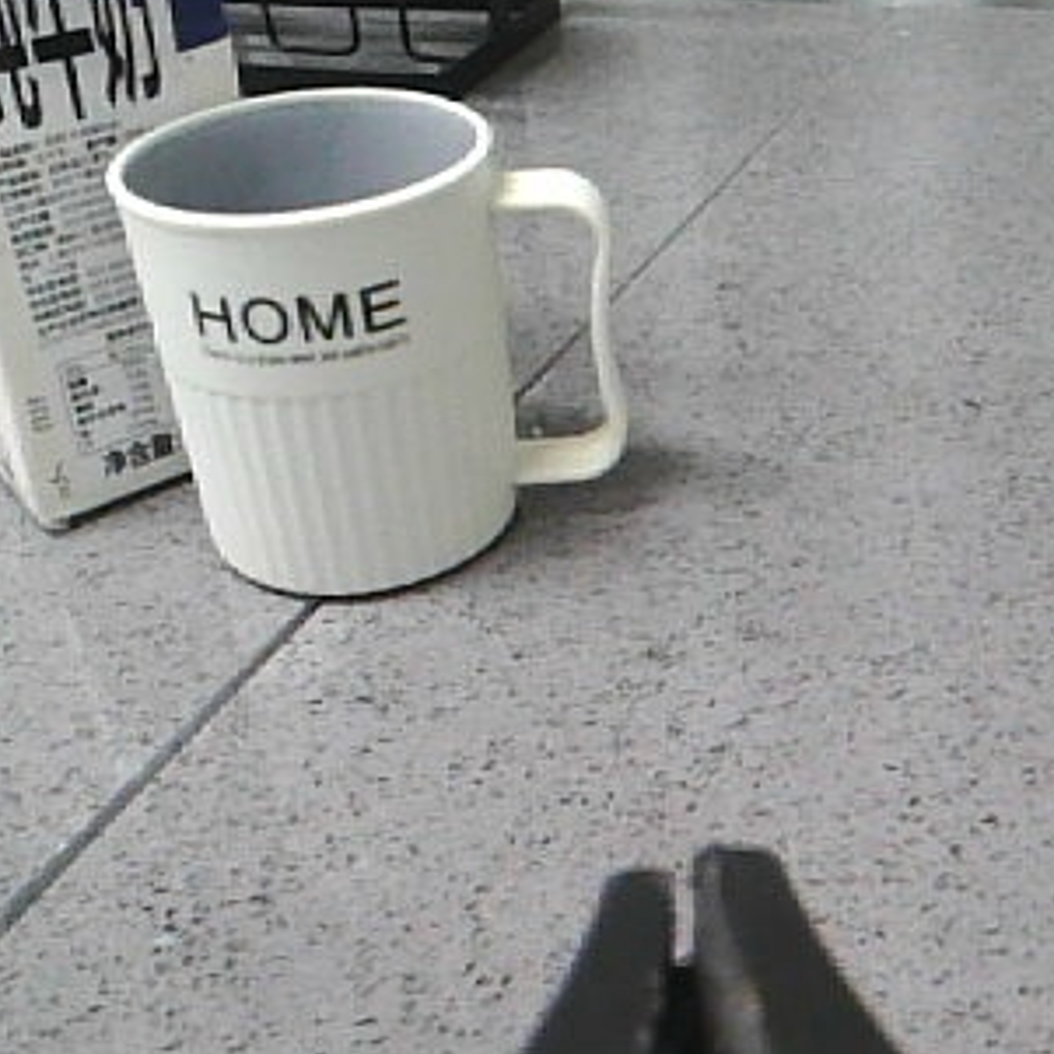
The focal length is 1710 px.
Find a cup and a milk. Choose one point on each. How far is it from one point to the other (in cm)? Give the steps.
Cup: pixel (330, 337), depth ~ 35.2 cm
Milk: pixel (26, 145), depth ~ 38.9 cm
Difference in the image plane ~ 8.9 cm
Depth difference = 38.9 - 35.2 = 3.7 cm
Straight-line distance = sqrt(difference in the image plane**2 + depth difference**2) = sqrt(8.9**2 + 3.7**2) = 9.6 cm
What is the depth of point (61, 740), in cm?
35.6
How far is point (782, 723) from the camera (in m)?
0.344
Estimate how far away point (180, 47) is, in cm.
40.1
